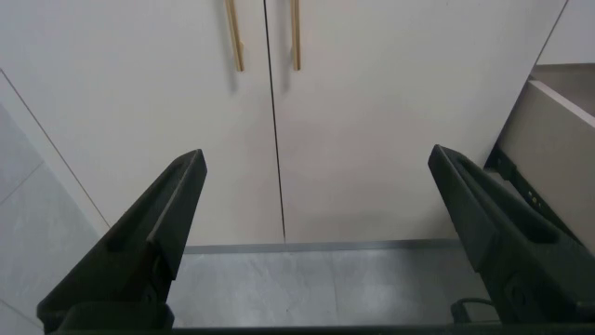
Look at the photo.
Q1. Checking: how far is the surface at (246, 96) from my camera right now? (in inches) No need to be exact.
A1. 19

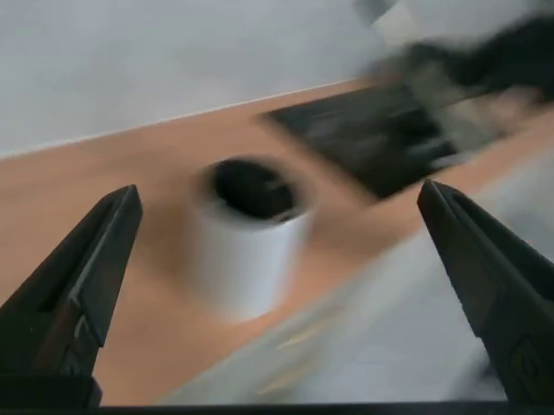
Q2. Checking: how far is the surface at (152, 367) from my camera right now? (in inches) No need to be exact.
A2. 19

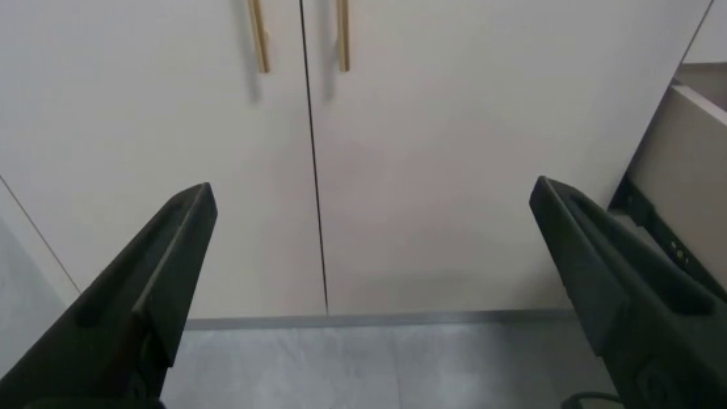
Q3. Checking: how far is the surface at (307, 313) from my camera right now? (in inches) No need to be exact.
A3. 30

